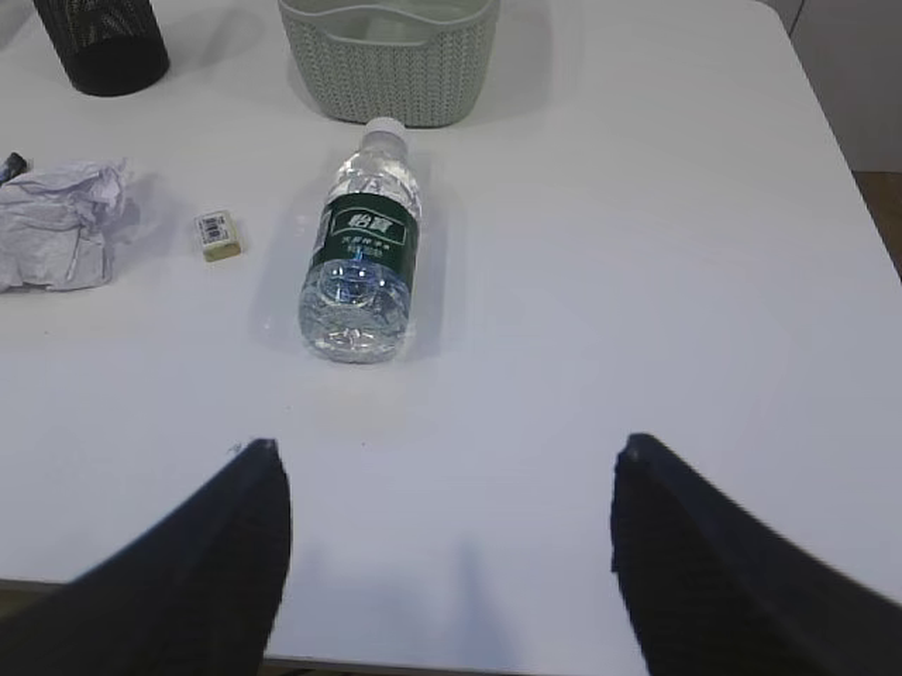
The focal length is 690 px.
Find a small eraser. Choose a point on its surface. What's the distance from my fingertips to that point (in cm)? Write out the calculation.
Where the fingertips would meet: at (447, 456), depth ≈ 12.1 cm
Small eraser: at (217, 237), depth ≈ 44.2 cm
Forward = object depth - fingertip depth = 44.2 - 12.1 = 32.1 cm
Right of the fingertips ≈ -14.9 cm
Down from the fingertips ≈ -7.3 cm
Distance = sqrt(forward^2 + right^2 + down^2) = sqrt(32.1^2 + (-14.9)^2 + (-7.3)^2) = 36.1 cm
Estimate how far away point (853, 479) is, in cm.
35.2
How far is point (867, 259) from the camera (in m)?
0.445
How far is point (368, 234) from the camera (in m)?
0.380
